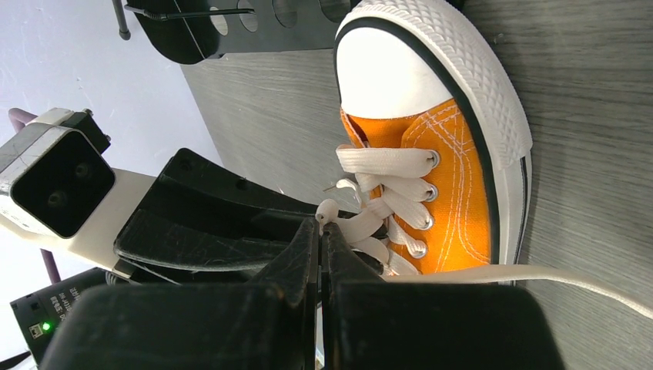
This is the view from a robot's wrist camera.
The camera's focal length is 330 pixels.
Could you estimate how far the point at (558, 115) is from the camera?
13.0 cm
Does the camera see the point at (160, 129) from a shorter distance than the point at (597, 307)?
No
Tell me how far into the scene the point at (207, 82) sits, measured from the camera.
51.2 cm
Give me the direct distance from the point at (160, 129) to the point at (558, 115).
75.0 cm
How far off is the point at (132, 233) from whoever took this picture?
15.9 cm
